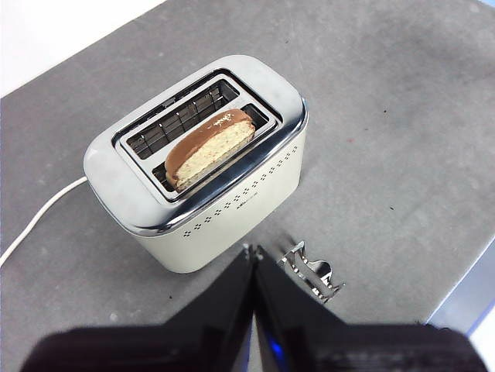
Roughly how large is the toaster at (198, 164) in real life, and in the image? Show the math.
True span ≈ 25.0 cm
Opposite edges: (119, 224), (296, 91)
Span in pixels = √((296 − 119)² + (224 − 91)²) = 221 px
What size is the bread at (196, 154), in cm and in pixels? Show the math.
True span ≈ 10.2 cm
Opposite edges: (166, 177), (248, 115)
Span in pixels = √((248 − 166)² + (177 − 115)²) = 103 px
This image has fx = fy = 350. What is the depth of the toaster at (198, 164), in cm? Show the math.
Depth = focal length × true span / span in pixels = 350 × 25.0 / 221 = 39.6 cm
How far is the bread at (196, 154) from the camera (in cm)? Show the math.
Depth = focal length × true span / span in pixels = 350 × 10.2 / 103 = 34.7 cm
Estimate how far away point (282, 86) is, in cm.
42.6
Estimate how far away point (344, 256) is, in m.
0.506
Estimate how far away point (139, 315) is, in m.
0.483
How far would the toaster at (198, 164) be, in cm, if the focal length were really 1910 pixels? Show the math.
Depth = focal length × true span / span in pixels = 1910 × 25.0 / 221 = 216.1 cm
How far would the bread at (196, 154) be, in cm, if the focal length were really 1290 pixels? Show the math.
Depth = focal length × true span / span in pixels = 1290 × 10.2 / 103 = 127.7 cm
